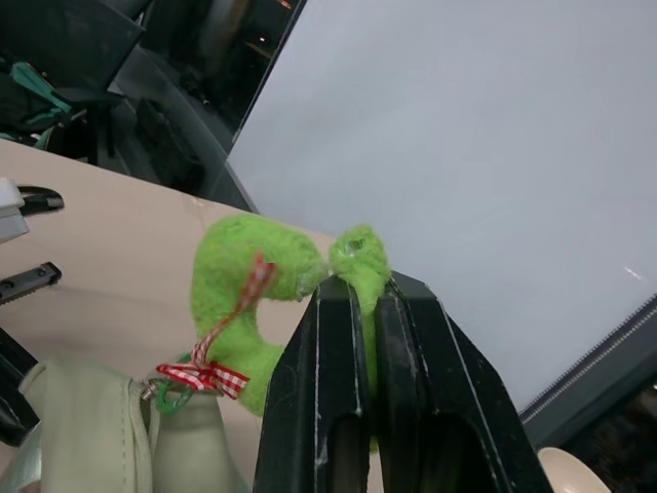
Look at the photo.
Operator: I'm wondering how far pixel (372,258) is from pixel (302,335). Use centimeters. Format: JSON
Robot: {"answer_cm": 2.4}
Operator: Point to the plush, then give the depth in centimeters. Format: JSON
Robot: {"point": [247, 298], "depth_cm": 11.1}
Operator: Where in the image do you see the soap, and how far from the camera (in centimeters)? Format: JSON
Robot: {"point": null, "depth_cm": null}
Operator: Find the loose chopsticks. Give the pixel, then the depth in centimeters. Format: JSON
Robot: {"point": null, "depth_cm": null}
